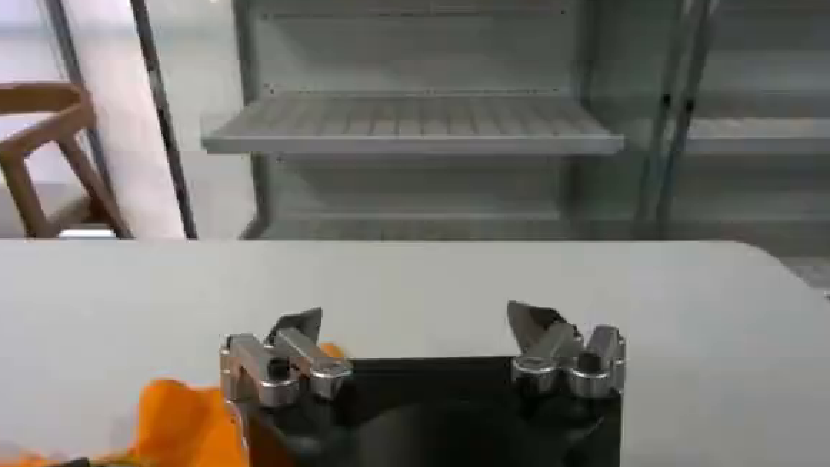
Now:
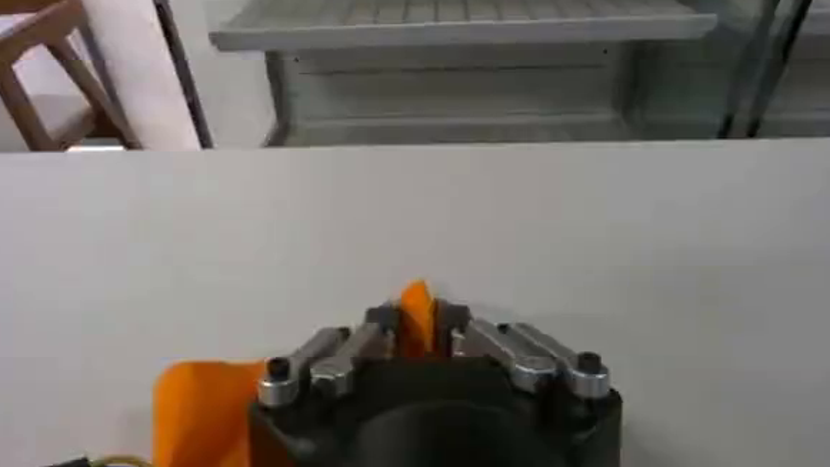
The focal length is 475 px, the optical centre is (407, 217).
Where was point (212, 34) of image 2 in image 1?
[203, 139]
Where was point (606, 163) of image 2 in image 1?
[487, 255]
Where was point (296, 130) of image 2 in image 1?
[275, 221]
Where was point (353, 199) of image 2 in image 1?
[296, 278]
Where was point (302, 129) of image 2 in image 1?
[281, 220]
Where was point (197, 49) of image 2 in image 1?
[190, 149]
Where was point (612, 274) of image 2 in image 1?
[467, 332]
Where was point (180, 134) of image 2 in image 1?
[167, 223]
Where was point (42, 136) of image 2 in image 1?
[41, 220]
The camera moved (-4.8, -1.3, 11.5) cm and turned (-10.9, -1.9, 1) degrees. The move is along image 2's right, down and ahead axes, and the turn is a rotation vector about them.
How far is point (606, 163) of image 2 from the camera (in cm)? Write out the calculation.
Match in image 1: (487, 255)
Lens distortion: small
Corrected for the turn = (487, 255) rotated by (10.9, 1.9, -1) degrees = (503, 163)
Parallax in x = 503 - 606 = -103 px
Pixels from centre = 503 - 407 = 96 px
Depth = (focal length · move right - pixels from centre · move ahead) / parallax = (475 · (-4.8) - 96 · 11.5) / (-103) = (-2280 - 1104) / (-103) = -3384 / (-103) = 32.9 cm
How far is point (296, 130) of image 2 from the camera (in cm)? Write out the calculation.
Match in image 1: (275, 221)
Lens distortion: small
Corrected for the turn = (275, 221) rotated by (10.9, 1.9, -1) degrees = (289, 132)
Parallax in x = 289 - 296 = -7 px, too small to triangulate
Depth ≈ 132.7 cm
